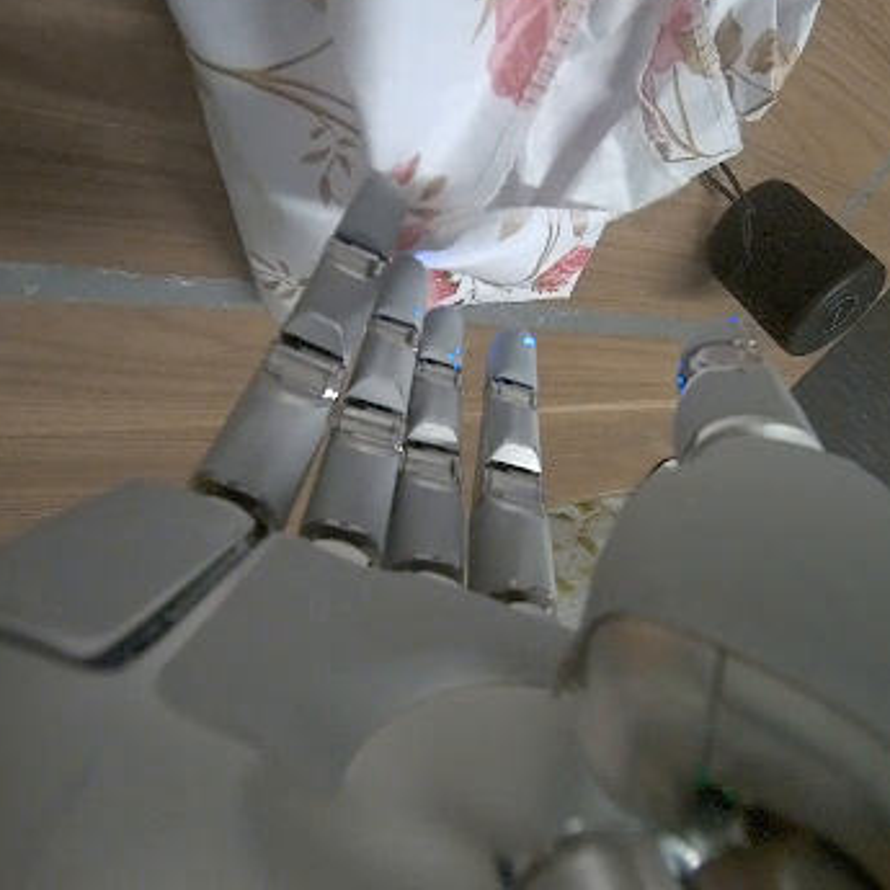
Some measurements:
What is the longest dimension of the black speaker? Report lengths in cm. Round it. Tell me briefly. Probably 12 cm.
